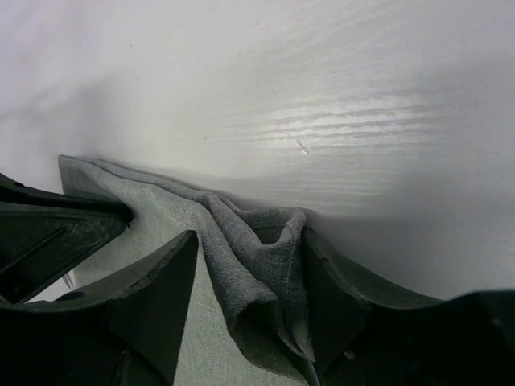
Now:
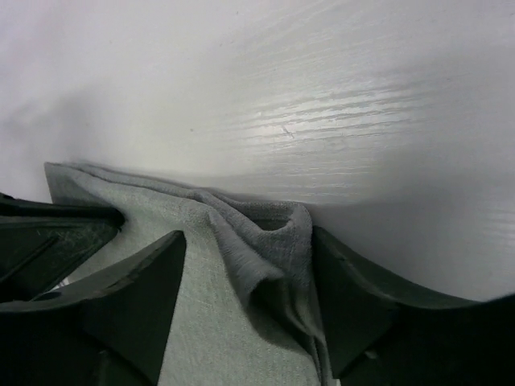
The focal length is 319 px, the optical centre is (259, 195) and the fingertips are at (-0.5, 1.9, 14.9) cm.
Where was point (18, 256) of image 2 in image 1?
[24, 244]
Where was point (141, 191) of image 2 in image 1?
[150, 189]
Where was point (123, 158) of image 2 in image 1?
[136, 154]
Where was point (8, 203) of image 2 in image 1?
[18, 191]
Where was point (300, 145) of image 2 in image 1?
[314, 161]
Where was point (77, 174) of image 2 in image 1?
[90, 168]
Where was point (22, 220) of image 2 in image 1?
[31, 209]
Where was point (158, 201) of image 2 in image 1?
[164, 201]
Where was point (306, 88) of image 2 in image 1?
[325, 103]
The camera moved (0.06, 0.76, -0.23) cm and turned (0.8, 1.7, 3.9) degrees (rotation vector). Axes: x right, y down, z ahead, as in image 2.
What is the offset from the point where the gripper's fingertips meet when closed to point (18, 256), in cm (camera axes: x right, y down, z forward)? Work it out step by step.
In image 1: (24, 244)
Lens distortion: small, but the point shifts too little to triangulate reliably
Depth ~ 19.8 cm
Right of the camera ~ -15.2 cm
Down from the camera ~ 3.8 cm
From the fingertips = (right, down, depth) - fingertips = (-15.2, 3.8, 19.8) - (-0.5, 1.9, 14.9) = (-14.7, 1.9, 4.9) cm
Is that point where the fingertips would close? no
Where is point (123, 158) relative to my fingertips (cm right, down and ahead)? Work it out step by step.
In image 1: (136, 154)
Lens distortion: small
With the camera's turn undone = (136, 154) rotated by (-0.8, -1.7, -3.9) degrees = (123, 167)
Shift in y = 167 - 158 = 9 px, too small to triangulate
Depth ~ 22.1 cm
Right of the camera = (x - centre x) * depth / focal length = (123 - 259) * 22.1 / 319 = -9.4 cm
Down from the camera = (y - centre y) * depth / focal length = (158 - 195) * 22.1 / 319 = -2.6 cm
From the fingertips = (right, down, depth) - fingertips = (-9.4, -2.6, 22.1) - (-0.5, 1.9, 14.9) = (-8.9, -4.5, 7.2) cm
Is that point where the fingertips would close? no
